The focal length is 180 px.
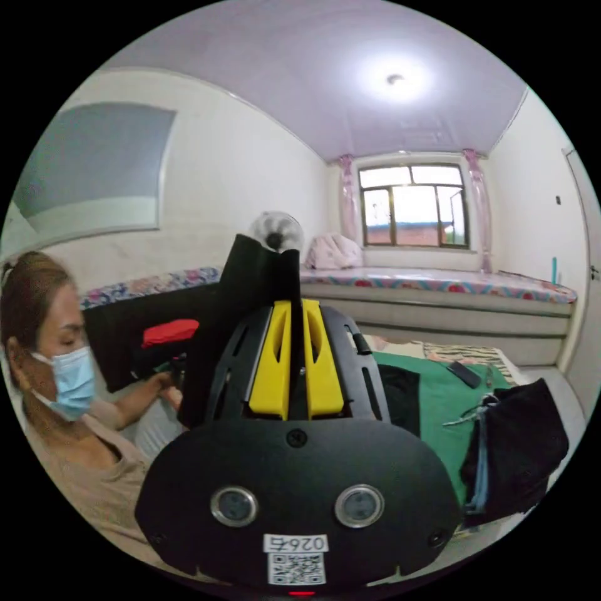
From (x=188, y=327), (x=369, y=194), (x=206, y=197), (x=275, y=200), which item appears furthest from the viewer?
(x=369, y=194)

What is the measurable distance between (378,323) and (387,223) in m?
3.253

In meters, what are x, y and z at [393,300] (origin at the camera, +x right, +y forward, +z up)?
(1.050, 1.895, 0.033)

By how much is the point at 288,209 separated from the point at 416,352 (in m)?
2.999

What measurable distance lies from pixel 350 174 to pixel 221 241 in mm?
3763

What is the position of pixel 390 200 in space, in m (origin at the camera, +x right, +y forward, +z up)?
(2.233, 3.747, 2.634)

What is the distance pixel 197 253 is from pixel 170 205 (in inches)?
24.83

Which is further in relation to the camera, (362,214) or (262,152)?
(362,214)

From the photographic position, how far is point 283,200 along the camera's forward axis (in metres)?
2.826

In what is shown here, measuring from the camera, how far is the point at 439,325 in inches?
65.47

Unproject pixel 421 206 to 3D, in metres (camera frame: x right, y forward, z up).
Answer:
(2.950, 3.441, 2.418)

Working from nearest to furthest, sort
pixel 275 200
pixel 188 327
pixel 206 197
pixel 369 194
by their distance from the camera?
pixel 188 327, pixel 206 197, pixel 275 200, pixel 369 194

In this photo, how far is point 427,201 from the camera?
331.9cm

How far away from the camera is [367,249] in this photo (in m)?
4.212

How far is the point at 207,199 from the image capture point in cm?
170.8

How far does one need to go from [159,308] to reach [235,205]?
1617 millimetres

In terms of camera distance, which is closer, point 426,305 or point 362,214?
point 426,305

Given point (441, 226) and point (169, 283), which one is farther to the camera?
point (441, 226)

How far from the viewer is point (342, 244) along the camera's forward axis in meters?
3.563

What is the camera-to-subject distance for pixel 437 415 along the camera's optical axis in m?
0.578

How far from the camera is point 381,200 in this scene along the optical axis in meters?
3.858

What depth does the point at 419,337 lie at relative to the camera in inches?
70.58

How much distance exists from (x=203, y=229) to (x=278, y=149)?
2.189m
